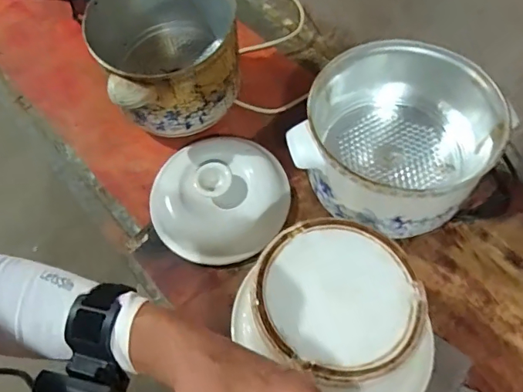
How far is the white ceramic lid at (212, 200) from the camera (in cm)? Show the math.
Endpoints: (149, 200), (291, 200)
Real size ≈ 21.7 cm
Size in the image = 291 − 149 = 142 px
Focal length ≈ 460 px
Distance from the camera = focal length × real size ÷ size in the image = 460 × 21.7 ÷ 142 = 70.3 cm
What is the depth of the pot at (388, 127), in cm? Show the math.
Endpoints: (314, 80), (489, 173)
Real size ≈ 26.8 cm
Size in the image = √((489 − 314)² + (173 − 80)²) = 198 px
Distance from the camera = focal length × real size ÷ size in the image = 460 × 26.8 ÷ 198 = 62.3 cm
